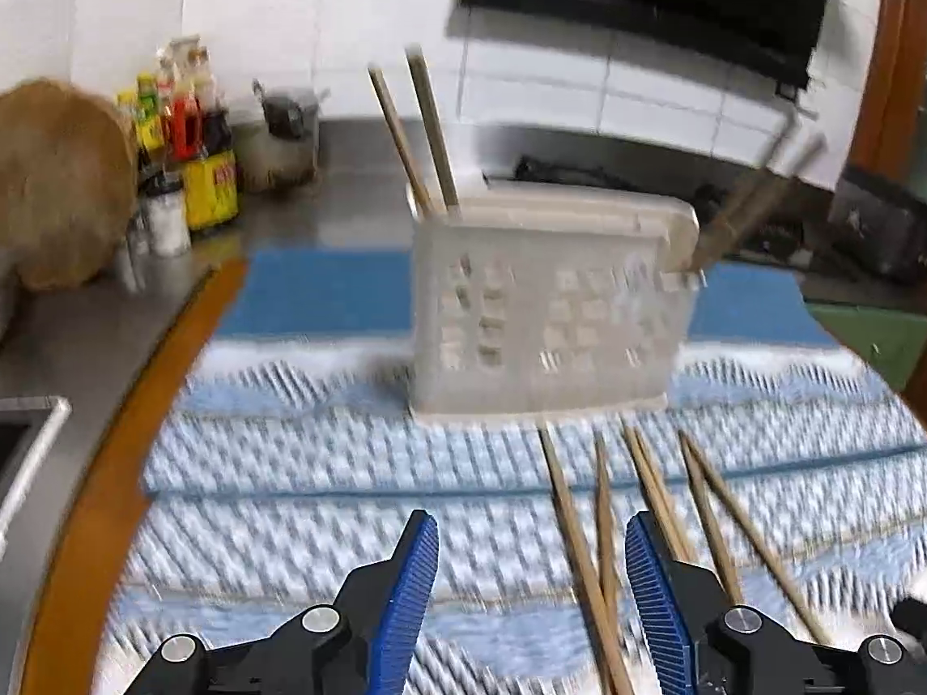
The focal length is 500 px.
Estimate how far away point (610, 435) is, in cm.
34.1
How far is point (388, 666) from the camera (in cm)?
7.1
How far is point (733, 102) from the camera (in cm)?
105.8
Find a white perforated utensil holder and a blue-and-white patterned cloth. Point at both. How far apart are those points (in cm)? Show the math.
White perforated utensil holder: pixel (550, 302), depth: about 28.7 cm
Blue-and-white patterned cloth: pixel (333, 473), depth: about 27.8 cm
Gap across the image: about 16.3 cm
Depth gap = 28.7 - 27.8 = 0.9 cm
Straight-line distance = sqrt(gap across the image^2 + depth gap^2) = sqrt(16.3^2 + 0.9^2) = 16.3 cm
